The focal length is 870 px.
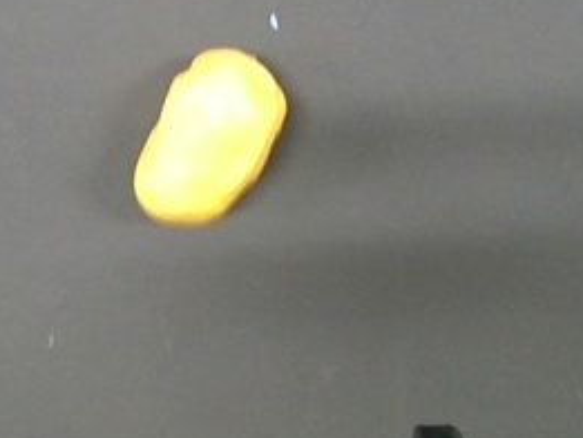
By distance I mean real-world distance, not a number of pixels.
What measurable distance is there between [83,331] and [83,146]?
11.0 centimetres

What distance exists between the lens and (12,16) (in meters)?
0.435

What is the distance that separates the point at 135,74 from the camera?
450 millimetres

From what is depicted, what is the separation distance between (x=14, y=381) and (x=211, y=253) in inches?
5.51

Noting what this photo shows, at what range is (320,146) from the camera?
47.0 cm

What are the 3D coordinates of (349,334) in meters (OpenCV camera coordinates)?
(0.032, 0.065, 0.506)

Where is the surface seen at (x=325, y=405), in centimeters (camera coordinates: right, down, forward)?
(1.8, 10.8, 51.9)

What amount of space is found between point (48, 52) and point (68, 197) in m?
0.080

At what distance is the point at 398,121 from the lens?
0.468 m

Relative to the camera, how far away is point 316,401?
518 mm

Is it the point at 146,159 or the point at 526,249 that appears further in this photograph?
the point at 526,249

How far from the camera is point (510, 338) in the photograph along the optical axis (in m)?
0.513

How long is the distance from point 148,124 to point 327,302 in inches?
5.63

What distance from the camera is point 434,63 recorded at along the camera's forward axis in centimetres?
46.0

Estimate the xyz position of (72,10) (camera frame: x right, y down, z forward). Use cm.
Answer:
(-11.4, -10.9, 43.6)

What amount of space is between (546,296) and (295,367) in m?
0.147

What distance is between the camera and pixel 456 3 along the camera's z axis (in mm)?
450

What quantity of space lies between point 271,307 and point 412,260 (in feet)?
0.273

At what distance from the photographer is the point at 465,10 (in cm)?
45.1
